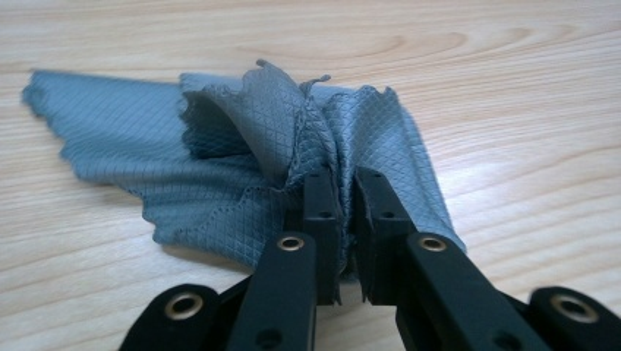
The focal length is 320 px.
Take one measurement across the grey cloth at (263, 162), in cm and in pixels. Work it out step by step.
Real span ≈ 14.4 cm
Endpoints: (75, 171), (426, 156)
Span in pixels = √((426 - 75)² + (171 - 156)²) = 351 px
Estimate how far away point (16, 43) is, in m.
0.16
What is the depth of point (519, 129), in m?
0.16
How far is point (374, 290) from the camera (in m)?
0.08
